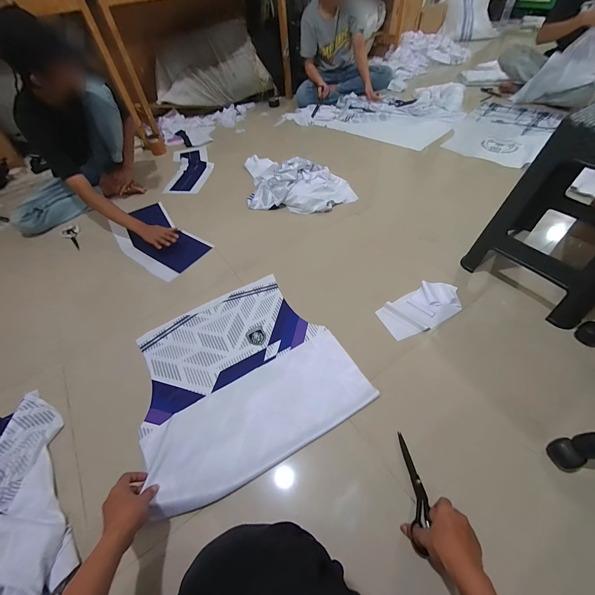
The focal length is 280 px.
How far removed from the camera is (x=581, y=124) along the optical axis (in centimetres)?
62.3

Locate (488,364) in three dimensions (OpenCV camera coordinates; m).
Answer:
(0.529, 0.186, 0.781)

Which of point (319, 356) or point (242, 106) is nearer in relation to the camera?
point (319, 356)

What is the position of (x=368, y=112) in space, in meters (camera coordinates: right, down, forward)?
(0.471, -1.229, 1.874)

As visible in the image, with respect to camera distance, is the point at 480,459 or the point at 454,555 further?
the point at 480,459

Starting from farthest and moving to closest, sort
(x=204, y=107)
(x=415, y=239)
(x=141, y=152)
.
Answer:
(x=204, y=107)
(x=141, y=152)
(x=415, y=239)

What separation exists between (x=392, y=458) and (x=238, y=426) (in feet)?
1.219

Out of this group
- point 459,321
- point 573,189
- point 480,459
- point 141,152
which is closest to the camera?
point 480,459

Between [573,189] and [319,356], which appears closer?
[319,356]

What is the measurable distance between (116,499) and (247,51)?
2.489 meters

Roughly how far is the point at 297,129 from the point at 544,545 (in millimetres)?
2120

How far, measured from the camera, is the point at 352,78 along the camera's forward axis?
2003mm

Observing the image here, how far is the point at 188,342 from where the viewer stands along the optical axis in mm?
884

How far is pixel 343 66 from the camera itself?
1.974 metres

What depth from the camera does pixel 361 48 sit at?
1.888m

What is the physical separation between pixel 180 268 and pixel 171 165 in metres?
0.918

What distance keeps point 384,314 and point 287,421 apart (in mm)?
437

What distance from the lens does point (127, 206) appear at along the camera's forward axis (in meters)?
1.359

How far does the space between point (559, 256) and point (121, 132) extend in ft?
6.303

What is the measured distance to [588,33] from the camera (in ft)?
5.120

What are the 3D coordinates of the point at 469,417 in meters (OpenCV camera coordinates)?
(0.453, 0.317, 0.746)

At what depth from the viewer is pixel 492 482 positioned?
2.185 feet

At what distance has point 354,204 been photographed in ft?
4.155
